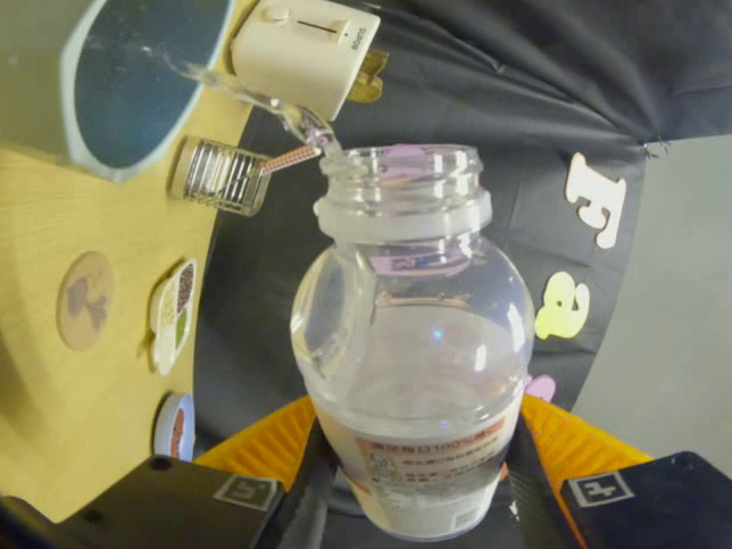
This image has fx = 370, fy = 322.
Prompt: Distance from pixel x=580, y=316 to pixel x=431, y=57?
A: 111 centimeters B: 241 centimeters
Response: A

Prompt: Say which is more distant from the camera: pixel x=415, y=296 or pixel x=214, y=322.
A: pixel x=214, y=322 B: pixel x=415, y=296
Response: A

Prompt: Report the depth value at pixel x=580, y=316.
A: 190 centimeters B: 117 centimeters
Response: B

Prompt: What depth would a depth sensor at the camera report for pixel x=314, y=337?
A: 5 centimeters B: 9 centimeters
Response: B

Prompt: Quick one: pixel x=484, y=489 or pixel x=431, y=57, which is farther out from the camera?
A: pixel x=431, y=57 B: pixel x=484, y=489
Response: A

